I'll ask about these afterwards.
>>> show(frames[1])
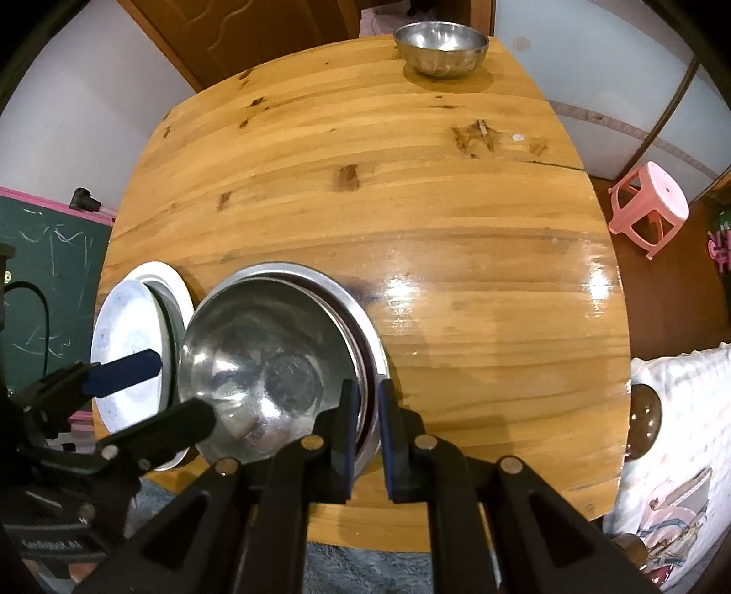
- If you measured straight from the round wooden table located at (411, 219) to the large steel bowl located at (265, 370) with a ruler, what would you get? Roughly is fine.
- around 15 cm
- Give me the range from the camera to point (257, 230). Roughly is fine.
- around 23 cm
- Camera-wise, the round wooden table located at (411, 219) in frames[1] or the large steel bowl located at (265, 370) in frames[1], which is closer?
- the large steel bowl
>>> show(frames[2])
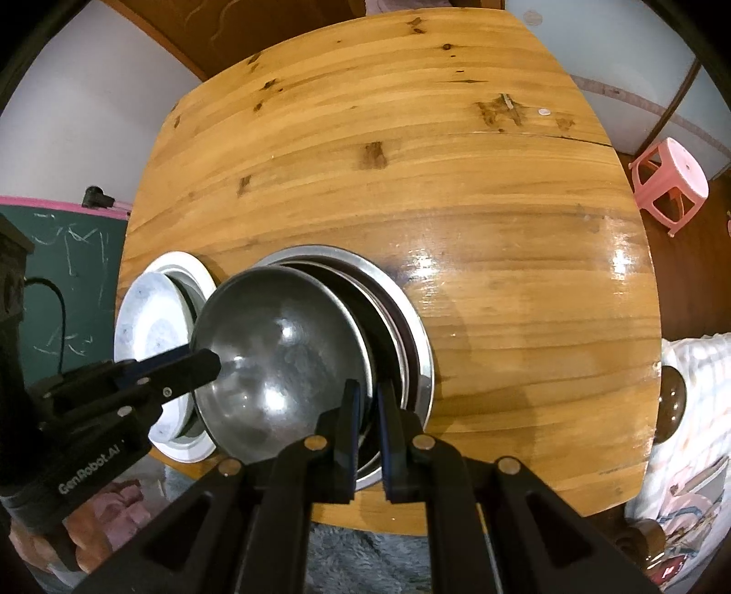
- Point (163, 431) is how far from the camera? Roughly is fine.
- around 22 cm
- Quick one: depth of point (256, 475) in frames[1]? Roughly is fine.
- around 7 cm
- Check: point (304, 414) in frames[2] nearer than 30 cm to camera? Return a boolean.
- true
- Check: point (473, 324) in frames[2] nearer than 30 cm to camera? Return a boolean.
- true
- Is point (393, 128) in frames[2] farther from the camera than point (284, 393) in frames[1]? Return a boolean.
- true
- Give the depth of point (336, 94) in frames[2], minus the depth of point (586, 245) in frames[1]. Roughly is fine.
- 6 cm
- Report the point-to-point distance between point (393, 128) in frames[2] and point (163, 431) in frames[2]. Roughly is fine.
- around 37 cm
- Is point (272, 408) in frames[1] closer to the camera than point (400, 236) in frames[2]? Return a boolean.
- true
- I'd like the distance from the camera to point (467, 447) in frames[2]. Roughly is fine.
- around 17 cm
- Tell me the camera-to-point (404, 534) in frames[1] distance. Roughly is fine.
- around 16 cm
